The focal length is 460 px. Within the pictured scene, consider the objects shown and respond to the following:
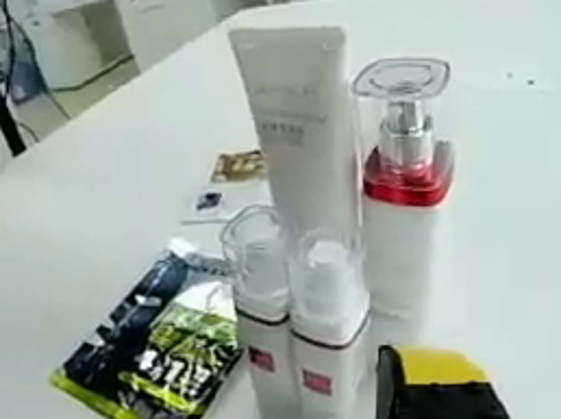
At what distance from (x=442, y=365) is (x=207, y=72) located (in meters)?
0.754

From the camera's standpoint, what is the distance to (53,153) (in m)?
0.619

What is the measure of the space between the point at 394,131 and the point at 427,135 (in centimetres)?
1.4

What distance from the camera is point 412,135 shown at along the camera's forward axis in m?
0.180

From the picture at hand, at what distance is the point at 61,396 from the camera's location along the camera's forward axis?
266mm

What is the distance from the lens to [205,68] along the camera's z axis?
81.6cm

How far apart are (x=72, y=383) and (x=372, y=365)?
0.192 m

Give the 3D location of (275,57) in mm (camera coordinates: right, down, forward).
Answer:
(0, -65, 193)

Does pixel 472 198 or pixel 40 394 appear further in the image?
pixel 472 198

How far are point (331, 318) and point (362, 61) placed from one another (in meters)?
0.573

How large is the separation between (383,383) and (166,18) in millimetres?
2993

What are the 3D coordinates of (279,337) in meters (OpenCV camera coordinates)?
(0.002, 0.057, 0.203)

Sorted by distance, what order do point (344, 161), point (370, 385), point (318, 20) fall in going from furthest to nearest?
1. point (318, 20)
2. point (370, 385)
3. point (344, 161)

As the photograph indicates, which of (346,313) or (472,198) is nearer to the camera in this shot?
(346,313)

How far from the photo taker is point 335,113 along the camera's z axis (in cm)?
19.1

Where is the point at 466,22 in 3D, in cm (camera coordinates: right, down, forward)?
(36.4, -30.9, 74.6)

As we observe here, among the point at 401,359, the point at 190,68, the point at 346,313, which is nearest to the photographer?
the point at 401,359

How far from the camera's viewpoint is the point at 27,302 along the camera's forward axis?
348mm

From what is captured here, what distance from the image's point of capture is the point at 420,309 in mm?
215

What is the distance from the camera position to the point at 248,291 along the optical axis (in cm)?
19.5

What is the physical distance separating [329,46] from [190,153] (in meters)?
0.380

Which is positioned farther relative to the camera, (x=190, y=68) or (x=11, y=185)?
(x=190, y=68)

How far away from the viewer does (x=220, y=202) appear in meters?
0.435
